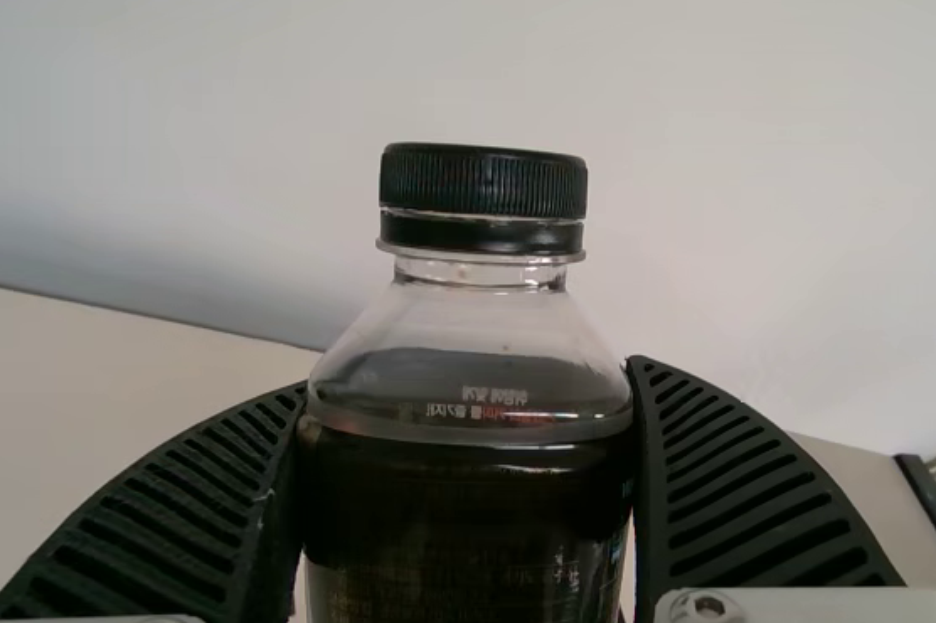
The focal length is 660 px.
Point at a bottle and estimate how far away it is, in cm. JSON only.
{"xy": [465, 612], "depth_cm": 9.9}
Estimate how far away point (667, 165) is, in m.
0.62
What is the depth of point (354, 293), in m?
0.66
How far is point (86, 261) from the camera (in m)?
0.53
